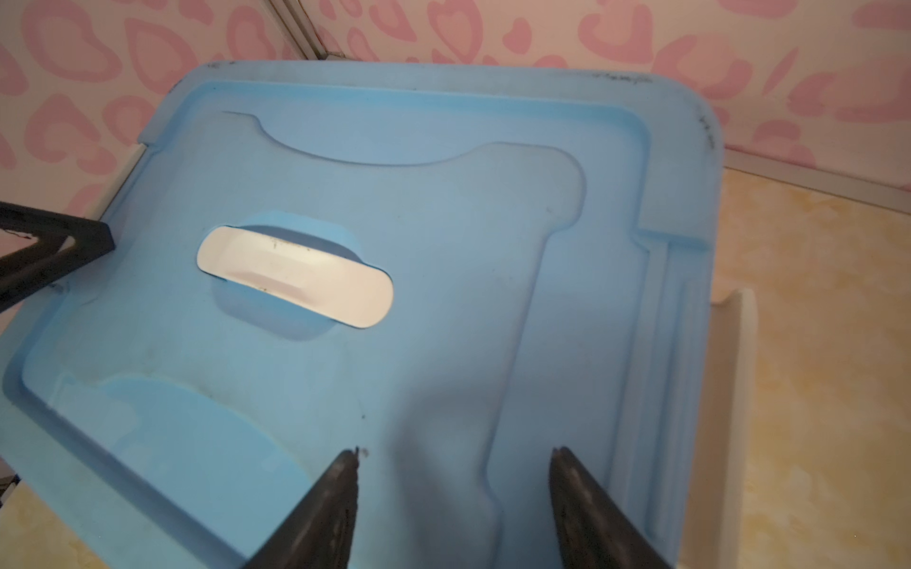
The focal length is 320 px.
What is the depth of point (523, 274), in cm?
11.9
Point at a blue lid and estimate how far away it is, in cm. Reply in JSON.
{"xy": [523, 190], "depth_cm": 13.1}
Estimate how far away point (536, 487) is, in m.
0.096
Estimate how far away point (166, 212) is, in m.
0.184
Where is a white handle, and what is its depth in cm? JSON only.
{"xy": [327, 283], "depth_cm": 13.7}
